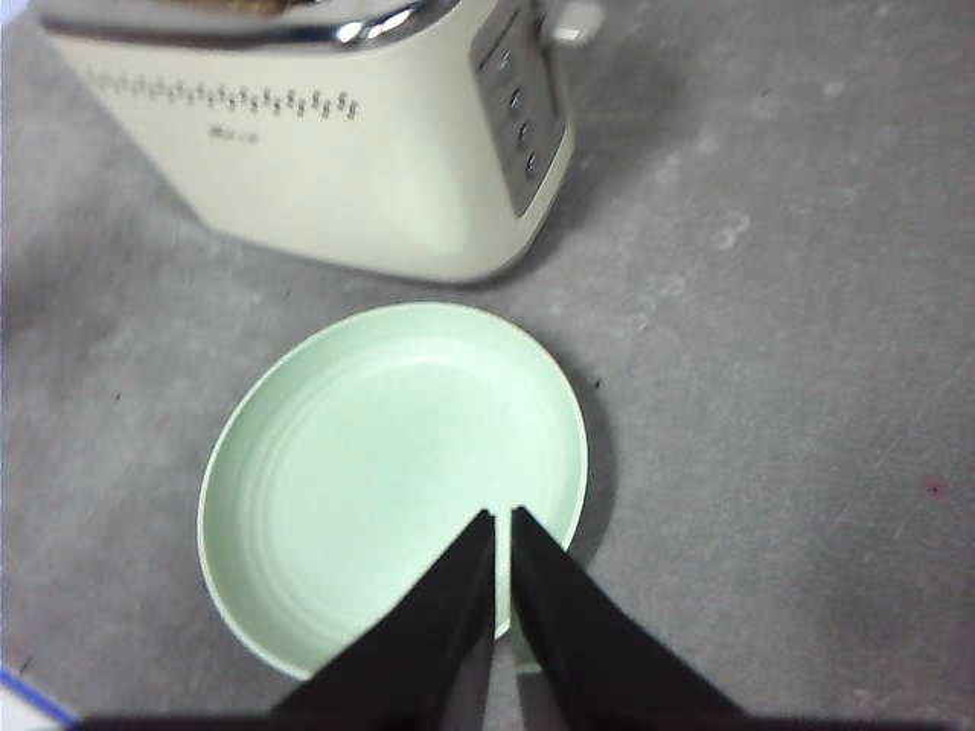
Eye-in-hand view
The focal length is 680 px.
The axial distance from the jaws to the toaster at (384, 136) is 0.224 meters.
In the pointing direction, the distance still to close between the jaws and the plate at (421, 414) is 0.239 meters.
The side-to-side move that centers the gripper on the toaster at (384, 136) is 0.053 meters to the left.
In the wrist camera image, pointing straight at the toaster at (384, 136) requires the gripper to move up.
The plate at (421, 414) lies to the gripper's left.
